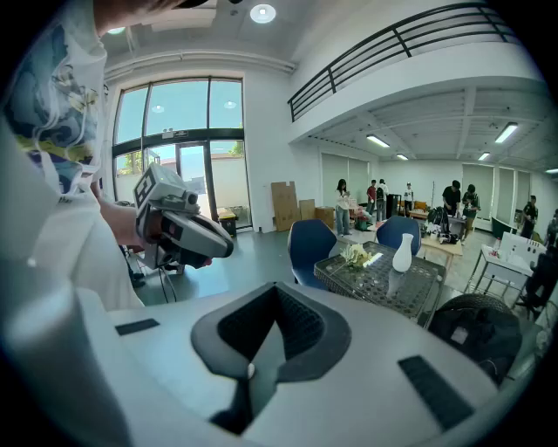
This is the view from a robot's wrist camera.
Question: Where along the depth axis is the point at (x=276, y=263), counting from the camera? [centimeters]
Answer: Approx. 218.5 centimeters.

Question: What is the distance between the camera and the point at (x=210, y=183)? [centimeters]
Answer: Approx. 311.2 centimeters.

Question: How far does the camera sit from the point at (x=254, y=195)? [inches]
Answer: Approx. 135.1 inches.

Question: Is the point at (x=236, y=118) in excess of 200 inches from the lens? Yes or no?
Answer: No.

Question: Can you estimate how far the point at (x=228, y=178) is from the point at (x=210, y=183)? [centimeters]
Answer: Approx. 51.1 centimeters.

